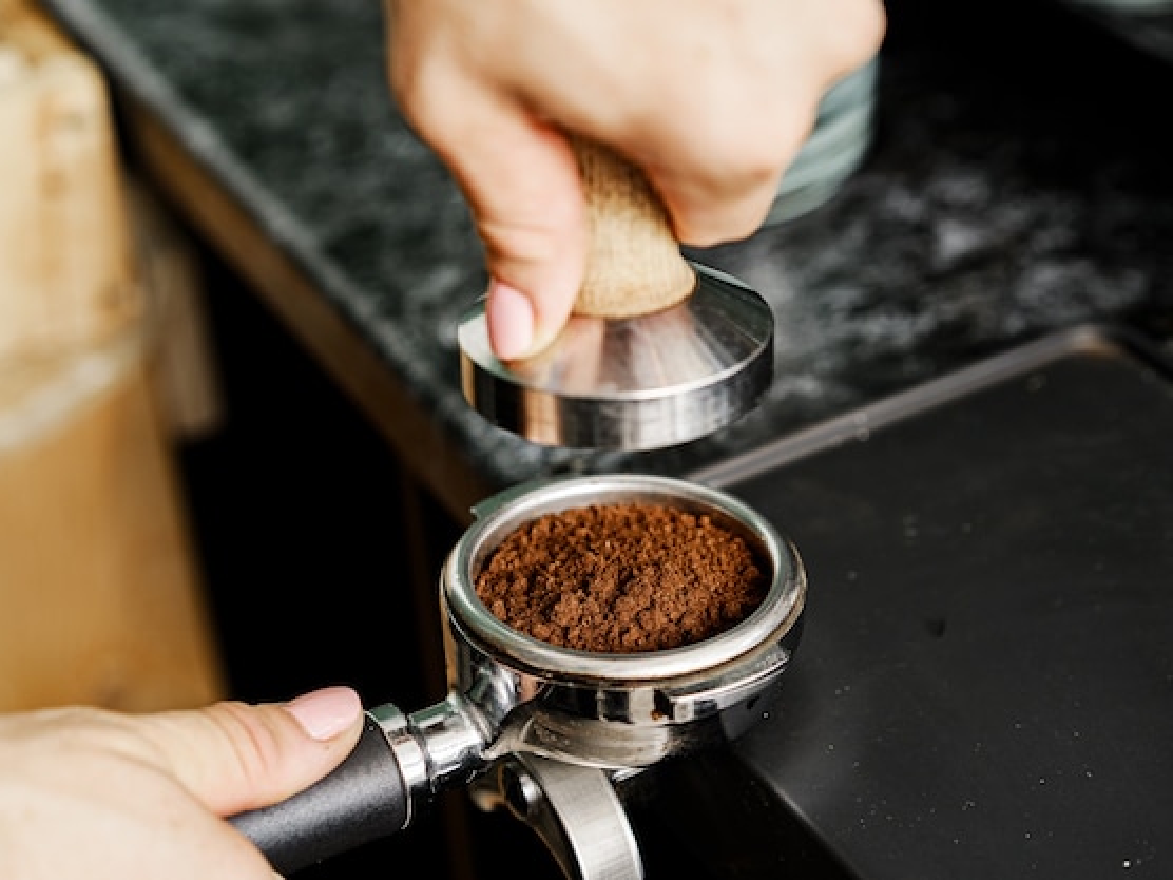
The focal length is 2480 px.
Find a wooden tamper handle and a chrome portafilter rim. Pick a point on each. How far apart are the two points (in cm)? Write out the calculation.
Wooden tamper handle: at (627, 241), depth: about 46.1 cm
Chrome portafilter rim: at (617, 665), depth: about 45.9 cm
Difference across the image: about 7.9 cm
Depth difference = 46.1 - 45.9 = 0.2 cm
Straight-line distance = sqrt(difference across the image^2 + depth difference^2) = sqrt(7.9^2 + 0.2^2) = 7.9 cm
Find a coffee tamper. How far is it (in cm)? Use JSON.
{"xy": [627, 338], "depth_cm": 46.5}
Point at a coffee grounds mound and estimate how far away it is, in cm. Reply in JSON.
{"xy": [623, 579], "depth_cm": 48.7}
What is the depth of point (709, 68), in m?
0.420
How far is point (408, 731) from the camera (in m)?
0.485
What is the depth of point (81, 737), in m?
0.455
